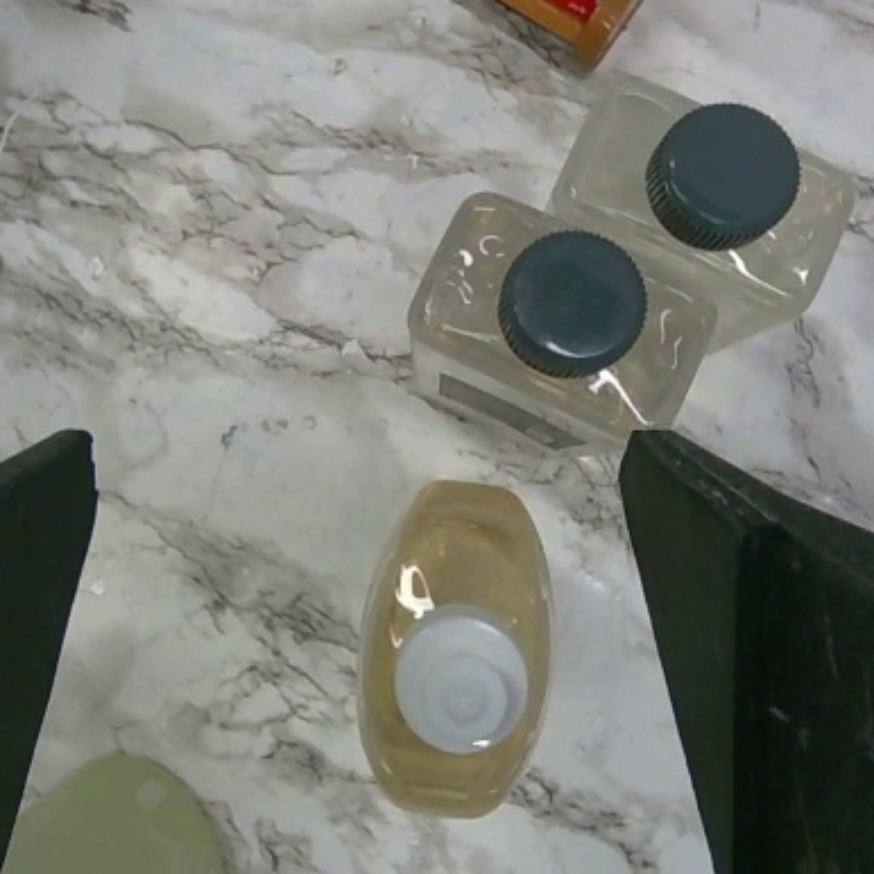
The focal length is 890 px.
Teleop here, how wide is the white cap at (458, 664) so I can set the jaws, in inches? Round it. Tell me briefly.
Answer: roughly 1 in
